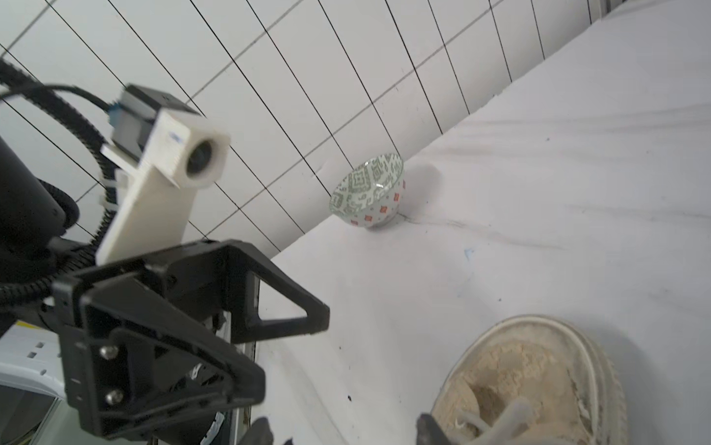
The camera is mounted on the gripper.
> Let me know the depth of the spot at (432, 233). [m] Tell me briefly.
The spot at (432, 233) sits about 0.402 m away.
> Let me know the depth of the spot at (475, 115). [m] Tell me briefly.
The spot at (475, 115) sits about 0.544 m away.
> Let me know the depth of the spot at (391, 215). [m] Tell me briefly.
The spot at (391, 215) sits about 0.445 m away.
> Let me know the depth of the spot at (421, 265). [m] Tell me briefly.
The spot at (421, 265) sits about 0.375 m away.
> Let me know the depth of the spot at (648, 120). [m] Tell me briefly.
The spot at (648, 120) sits about 0.347 m away.
> Let me know the depth of the spot at (449, 43). [m] Tell me briefly.
The spot at (449, 43) sits about 0.540 m away.
> Tell me how far it is between the spot at (449, 43) and the spot at (475, 115). [m] Tell me briefly.
Around 0.110 m, point to point.
